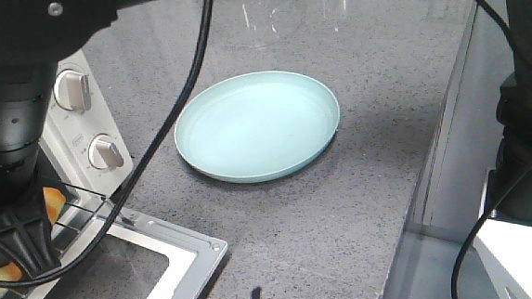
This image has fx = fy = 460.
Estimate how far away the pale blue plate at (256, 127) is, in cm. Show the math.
True size ≈ 19.4 cm
Opposite edges: (177, 147), (338, 107)
Size in pixels = √((338 − 177)² + (147 − 107)²) = 166 px
Distance from the camera = focal length × true size / size in pixels = 460 × 19.4 / 166 = 53.8 cm
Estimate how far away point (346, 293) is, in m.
0.401
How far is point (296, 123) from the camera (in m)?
0.559
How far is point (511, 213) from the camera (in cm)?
49.0
